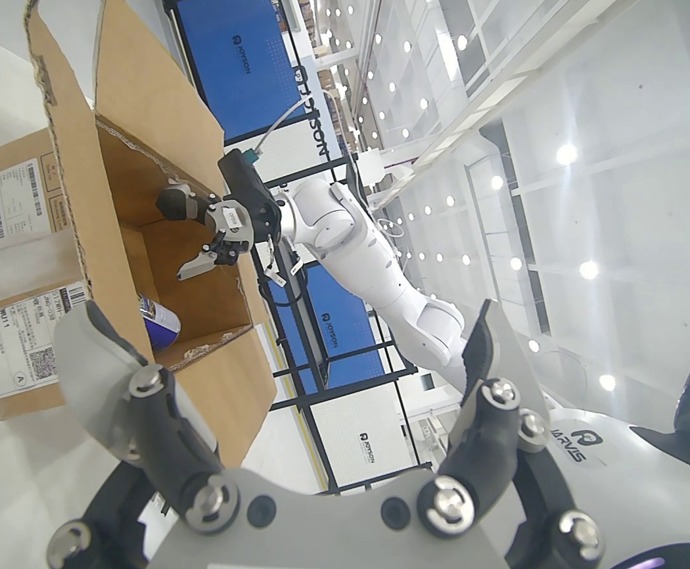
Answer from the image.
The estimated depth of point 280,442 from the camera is 2.80m.
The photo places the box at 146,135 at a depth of 0.31m.
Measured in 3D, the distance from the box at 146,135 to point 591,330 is 4.47m.
